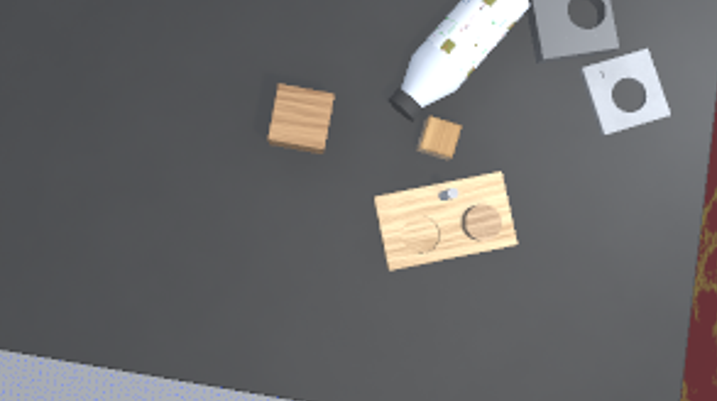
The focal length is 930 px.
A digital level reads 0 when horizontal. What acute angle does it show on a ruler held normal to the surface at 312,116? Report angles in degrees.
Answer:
90 deg
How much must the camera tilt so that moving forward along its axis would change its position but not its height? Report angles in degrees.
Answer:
86 deg
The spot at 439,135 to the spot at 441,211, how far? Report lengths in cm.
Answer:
7.0 cm
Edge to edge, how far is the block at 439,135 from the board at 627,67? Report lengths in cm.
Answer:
12.7 cm
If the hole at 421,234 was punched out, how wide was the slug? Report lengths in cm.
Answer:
3.4 cm
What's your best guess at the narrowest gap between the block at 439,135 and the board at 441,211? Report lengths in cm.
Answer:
2.0 cm
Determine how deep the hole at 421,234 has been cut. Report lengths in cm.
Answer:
0.7 cm
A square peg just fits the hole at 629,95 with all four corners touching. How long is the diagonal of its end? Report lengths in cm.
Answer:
3.3 cm
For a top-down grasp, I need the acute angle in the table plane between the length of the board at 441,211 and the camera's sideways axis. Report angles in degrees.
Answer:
11 deg
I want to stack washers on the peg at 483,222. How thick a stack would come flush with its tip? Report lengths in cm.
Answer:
2.6 cm
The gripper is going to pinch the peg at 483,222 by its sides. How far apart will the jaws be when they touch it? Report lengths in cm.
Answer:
3.2 cm
